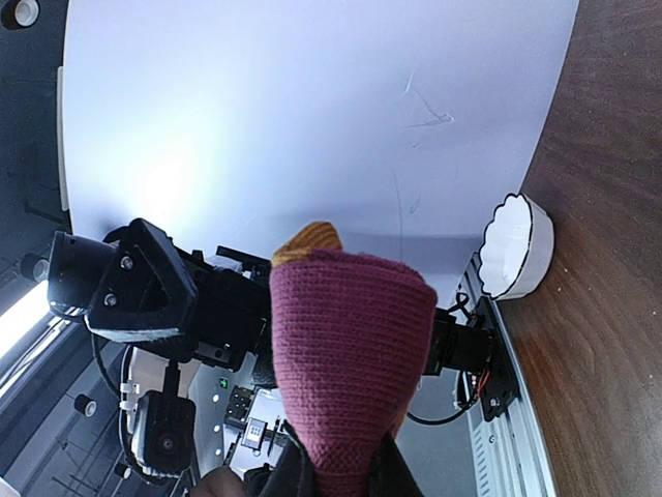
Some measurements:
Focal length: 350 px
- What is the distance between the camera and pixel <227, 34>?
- The distance from the camera to pixel <227, 34> is 19.2 in.
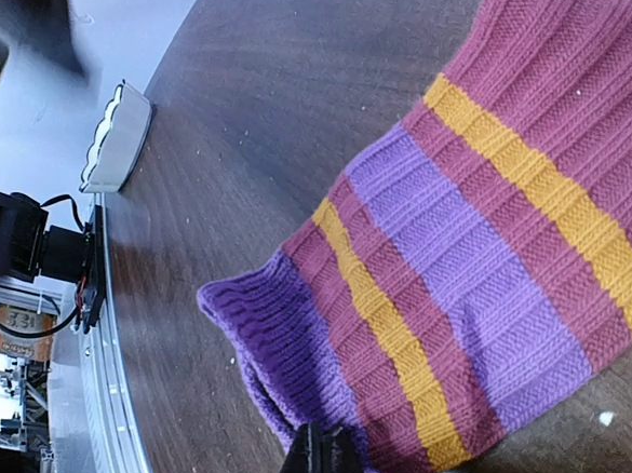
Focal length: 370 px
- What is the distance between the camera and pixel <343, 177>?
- The distance from the camera to pixel <343, 177> is 4.4 in.
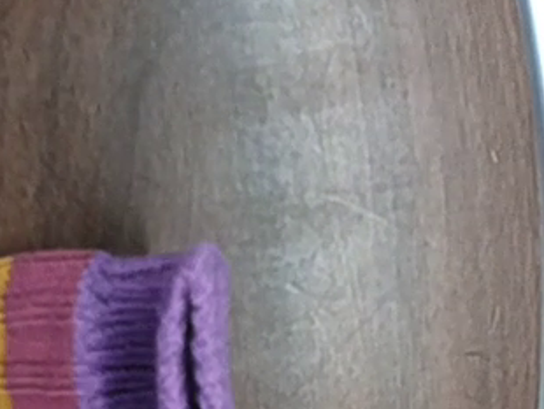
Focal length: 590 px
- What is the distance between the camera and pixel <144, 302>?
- The distance from the camera to pixel <144, 302> is 3.4 in.
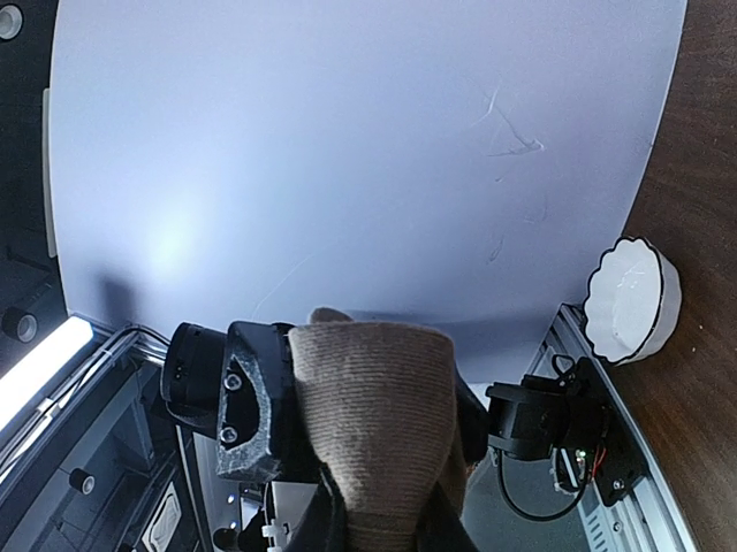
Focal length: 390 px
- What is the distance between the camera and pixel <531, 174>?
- The distance from the camera to pixel <531, 174> is 19.2 in.
